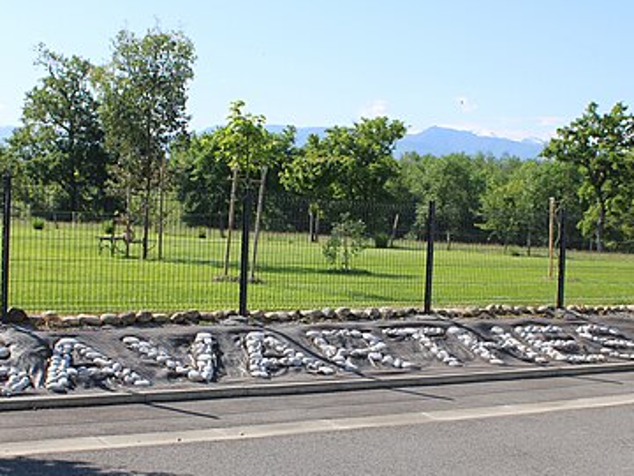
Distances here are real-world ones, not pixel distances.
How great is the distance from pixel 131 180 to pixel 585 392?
19.2 meters

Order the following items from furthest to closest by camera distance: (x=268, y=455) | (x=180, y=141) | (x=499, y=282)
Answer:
1. (x=180, y=141)
2. (x=499, y=282)
3. (x=268, y=455)

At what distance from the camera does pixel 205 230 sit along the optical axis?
15639mm

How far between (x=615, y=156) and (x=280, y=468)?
5795 centimetres

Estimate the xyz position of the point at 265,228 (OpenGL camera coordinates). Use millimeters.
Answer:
(-985, 184, -17169)

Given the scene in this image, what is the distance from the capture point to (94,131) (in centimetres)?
7402

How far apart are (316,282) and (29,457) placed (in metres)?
12.9

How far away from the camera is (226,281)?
716 inches

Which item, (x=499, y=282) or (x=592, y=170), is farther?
(x=592, y=170)

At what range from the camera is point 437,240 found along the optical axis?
16.5 meters

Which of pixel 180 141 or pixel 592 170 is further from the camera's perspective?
pixel 592 170

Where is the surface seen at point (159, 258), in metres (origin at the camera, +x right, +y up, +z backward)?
(-3.74, -0.48, -21.39)

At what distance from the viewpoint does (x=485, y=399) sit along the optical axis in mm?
9800

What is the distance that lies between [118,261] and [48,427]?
12855 millimetres

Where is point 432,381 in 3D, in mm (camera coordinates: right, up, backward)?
(1306, -1637, -10536)

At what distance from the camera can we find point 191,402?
884cm

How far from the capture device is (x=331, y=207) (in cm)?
1670

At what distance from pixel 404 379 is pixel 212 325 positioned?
250cm

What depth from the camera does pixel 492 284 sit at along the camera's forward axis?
19.8 meters

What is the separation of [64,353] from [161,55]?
60.6ft

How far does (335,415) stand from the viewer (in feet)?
28.3

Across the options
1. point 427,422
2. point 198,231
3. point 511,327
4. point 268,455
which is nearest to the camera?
point 268,455

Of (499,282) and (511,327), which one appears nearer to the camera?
(511,327)
